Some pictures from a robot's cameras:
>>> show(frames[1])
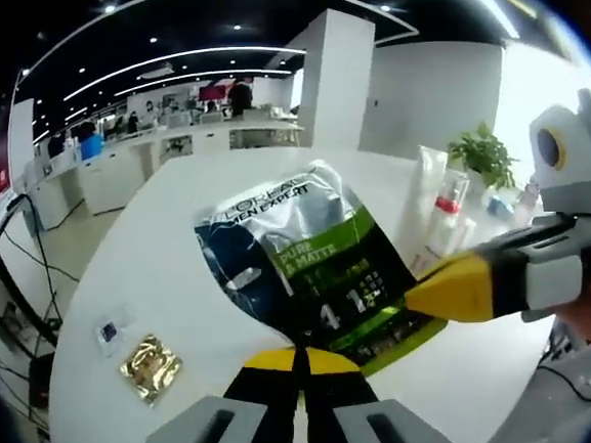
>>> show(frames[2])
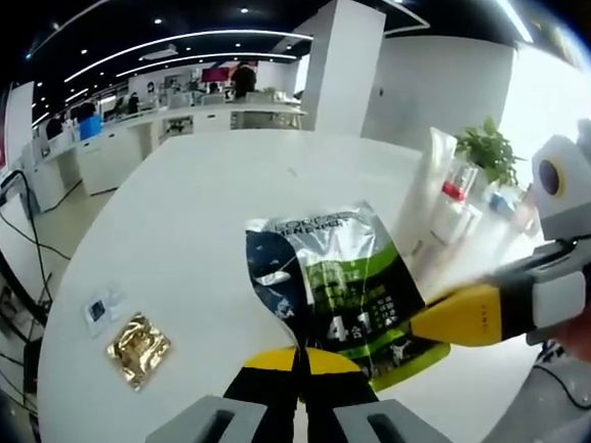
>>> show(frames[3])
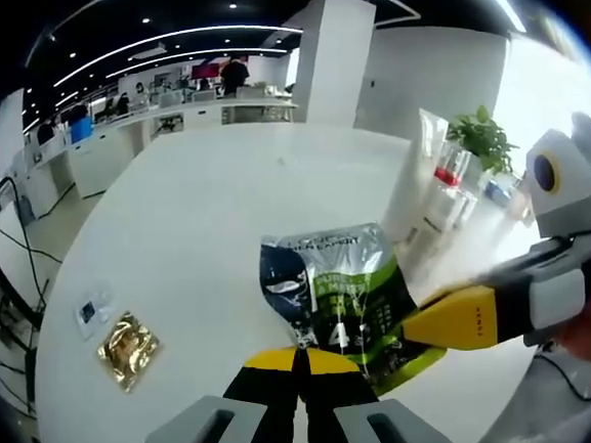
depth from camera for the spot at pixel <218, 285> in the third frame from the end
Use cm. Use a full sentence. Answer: The spot at pixel <218, 285> in the third frame from the end is at a depth of 25.4 centimeters.
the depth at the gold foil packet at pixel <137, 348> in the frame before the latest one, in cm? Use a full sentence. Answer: The camera is separated from the gold foil packet at pixel <137, 348> in the frame before the latest one by 13.9 centimeters.
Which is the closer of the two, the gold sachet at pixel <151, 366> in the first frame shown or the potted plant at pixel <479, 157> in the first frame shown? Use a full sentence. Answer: Measured from the camera, the closer of the gold sachet at pixel <151, 366> in the first frame shown and the potted plant at pixel <479, 157> in the first frame shown is the gold sachet.
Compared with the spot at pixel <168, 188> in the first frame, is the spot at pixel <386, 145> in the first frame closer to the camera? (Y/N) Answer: N.
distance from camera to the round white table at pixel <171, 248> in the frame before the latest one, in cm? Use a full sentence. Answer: The camera depth at the round white table at pixel <171, 248> in the frame before the latest one is 25.9 centimeters.
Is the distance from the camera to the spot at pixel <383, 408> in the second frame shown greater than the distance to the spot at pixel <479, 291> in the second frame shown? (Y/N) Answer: N.
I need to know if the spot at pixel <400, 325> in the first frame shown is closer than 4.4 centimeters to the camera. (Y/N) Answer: N.
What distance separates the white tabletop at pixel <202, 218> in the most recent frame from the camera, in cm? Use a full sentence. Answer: The range from the camera to the white tabletop at pixel <202, 218> in the most recent frame is 30.0 centimeters.
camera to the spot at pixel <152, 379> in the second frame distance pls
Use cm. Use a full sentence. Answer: Looking through the camera, the spot at pixel <152, 379> in the second frame is about 11.9 centimeters away.
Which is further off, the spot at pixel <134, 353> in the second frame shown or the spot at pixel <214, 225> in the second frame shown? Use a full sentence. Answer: Between the spot at pixel <134, 353> in the second frame shown and the spot at pixel <214, 225> in the second frame shown, the object deeper in the scene is the spot at pixel <214, 225> in the second frame shown.
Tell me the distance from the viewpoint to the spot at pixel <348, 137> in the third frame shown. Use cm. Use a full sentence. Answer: Along the camera's viewing axis, the spot at pixel <348, 137> in the third frame shown is 84.9 centimeters out.
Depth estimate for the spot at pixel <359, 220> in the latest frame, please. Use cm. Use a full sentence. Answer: Relative to the camera, the spot at pixel <359, 220> in the latest frame sits at a depth of 33.1 centimeters.
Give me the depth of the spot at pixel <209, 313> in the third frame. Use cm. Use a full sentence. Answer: The distance from the camera to the spot at pixel <209, 313> in the third frame is 18.0 centimeters.
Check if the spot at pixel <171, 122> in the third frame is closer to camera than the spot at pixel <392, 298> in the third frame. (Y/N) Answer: N.
